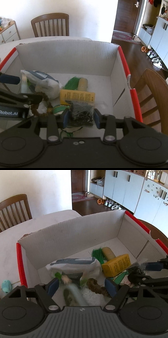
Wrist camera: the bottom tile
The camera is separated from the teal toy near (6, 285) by 17.9cm.
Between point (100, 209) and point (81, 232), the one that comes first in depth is point (81, 232).
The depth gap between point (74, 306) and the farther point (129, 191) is 133.8cm.
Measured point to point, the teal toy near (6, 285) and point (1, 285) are 4.2cm apart.
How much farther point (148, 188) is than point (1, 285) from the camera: 82.9cm.
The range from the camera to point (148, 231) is 18.7cm.
